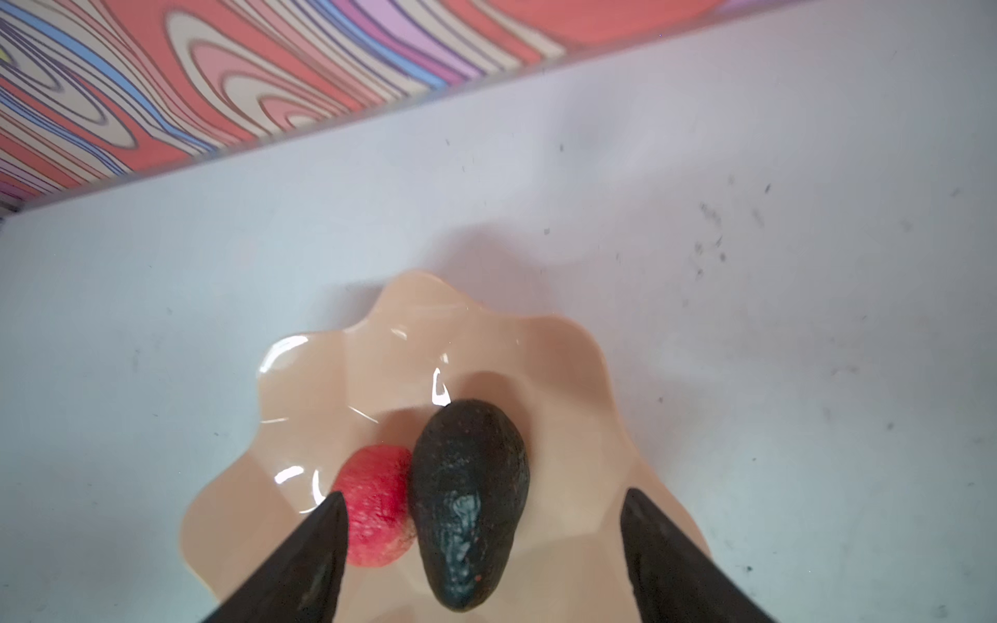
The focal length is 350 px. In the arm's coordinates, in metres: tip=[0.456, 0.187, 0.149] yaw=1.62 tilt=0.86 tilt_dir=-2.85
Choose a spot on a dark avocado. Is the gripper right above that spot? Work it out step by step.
Dark avocado: pixel (469, 478)
Going straight down, the gripper lands at: (521, 481)
Offset right in the picture ≈ -0.022 m
Offset up in the picture ≈ 0.002 m
Picture right, in the arm's axes = (cos(yaw), sin(yaw)) = (cos(1.62), sin(1.62)) = (-0.049, 0.999)
Picture up, in the arm's axes = (-sin(yaw), cos(yaw)) = (-0.999, -0.049)
Move = offset right × picture right + offset up × picture up = -0.022 × (-0.049, 0.999) + 0.002 × (-0.999, -0.049) = (-0.001, -0.022) m
New position = tip + move = (0.456, 0.187) + (-0.001, -0.022) = (0.455, 0.165) m
Distance to move = √((-0.001)² + (-0.022)²) = 0.022 m
Lined up (within 0.02 m)? 0.022 ≥ 0.02, so no
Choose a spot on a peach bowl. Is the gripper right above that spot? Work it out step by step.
Peach bowl: pixel (354, 386)
Going straight down, the gripper lands at: (521, 481)
Offset right in the picture ≈ -0.110 m
Offset up in the picture ≈ 0.051 m
Picture right, in the arm's axes = (cos(yaw), sin(yaw)) = (cos(1.62), sin(1.62)) = (-0.049, 0.999)
Picture up, in the arm's axes = (-sin(yaw), cos(yaw)) = (-0.999, -0.049)
Move = offset right × picture right + offset up × picture up = -0.110 × (-0.049, 0.999) + 0.051 × (-0.999, -0.049) = (-0.046, -0.112) m
New position = tip + move = (0.456, 0.187) + (-0.046, -0.112) = (0.410, 0.075) m
Distance to move = √((-0.046)² + (-0.112)²) = 0.121 m
Lined up (within 0.02 m)? 0.121 ≥ 0.02, so no
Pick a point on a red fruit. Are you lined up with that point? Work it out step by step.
Red fruit: pixel (372, 481)
Going straight down, the gripper lands at: (521, 481)
Offset right in the picture ≈ -0.078 m
Offset up in the picture ≈ 0.000 m
Picture right, in the arm's axes = (cos(yaw), sin(yaw)) = (cos(1.62), sin(1.62)) = (-0.049, 0.999)
Picture up, in the arm's axes = (-sin(yaw), cos(yaw)) = (-0.999, -0.049)
Move = offset right × picture right + offset up × picture up = -0.078 × (-0.049, 0.999) + 0.000 × (-0.999, -0.049) = (0.004, -0.078) m
New position = tip + move = (0.456, 0.187) + (0.004, -0.078) = (0.460, 0.109) m
Distance to move = √(0.004² + (-0.078)²) = 0.078 m
Lined up (within 0.02 m)? 0.078 ≥ 0.02, so no
